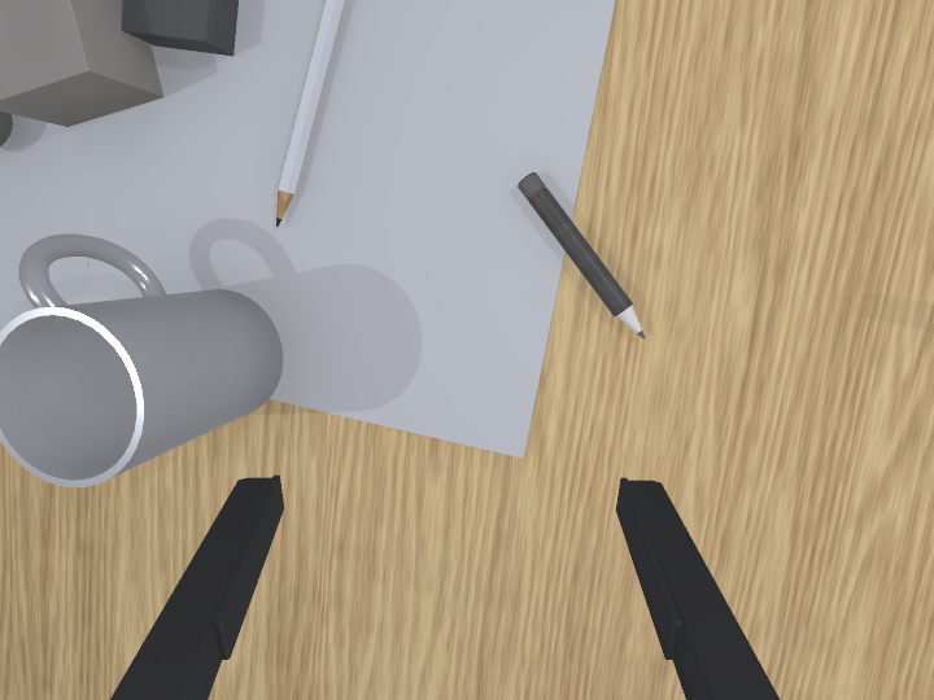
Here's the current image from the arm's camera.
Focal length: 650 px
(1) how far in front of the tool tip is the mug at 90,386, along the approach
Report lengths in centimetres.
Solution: Roughly 15.9 centimetres.
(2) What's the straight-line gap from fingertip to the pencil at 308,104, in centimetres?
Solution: My estimate: 24.3 centimetres.
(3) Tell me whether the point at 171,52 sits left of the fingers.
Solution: yes
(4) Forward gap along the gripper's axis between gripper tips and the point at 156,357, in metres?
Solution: Approx. 0.121 metres.
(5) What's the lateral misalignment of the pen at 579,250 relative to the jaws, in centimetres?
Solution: Looks like 5.6 centimetres to the right.
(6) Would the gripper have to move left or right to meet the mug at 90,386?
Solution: Pretty sure it's left.
